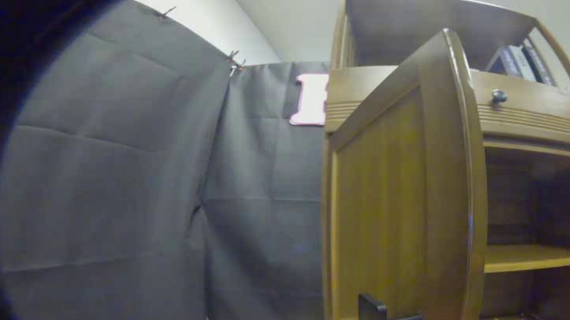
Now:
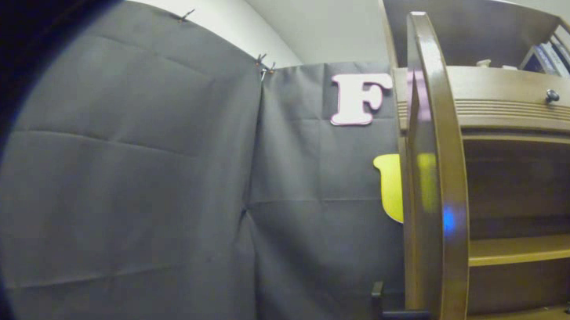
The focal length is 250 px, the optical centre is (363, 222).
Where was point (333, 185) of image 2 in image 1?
[285, 184]
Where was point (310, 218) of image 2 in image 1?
[261, 217]
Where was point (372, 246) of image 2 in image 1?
[318, 247]
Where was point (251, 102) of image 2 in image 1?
[215, 99]
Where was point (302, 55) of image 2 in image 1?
[280, 52]
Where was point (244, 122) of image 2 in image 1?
[206, 119]
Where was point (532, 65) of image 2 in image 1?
[497, 67]
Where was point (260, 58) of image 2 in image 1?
[232, 55]
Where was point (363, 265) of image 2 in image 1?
[310, 266]
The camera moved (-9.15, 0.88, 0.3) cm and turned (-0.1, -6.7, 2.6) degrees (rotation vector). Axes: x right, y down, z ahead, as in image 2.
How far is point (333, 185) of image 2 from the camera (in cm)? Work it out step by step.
In image 1: (285, 184)
Lens distortion: too large to triangulate
Depth by eye ≈ 106.2 cm
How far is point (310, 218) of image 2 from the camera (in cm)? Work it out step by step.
In image 1: (261, 217)
Lens distortion: too large to triangulate
Depth by eye ≈ 104.0 cm
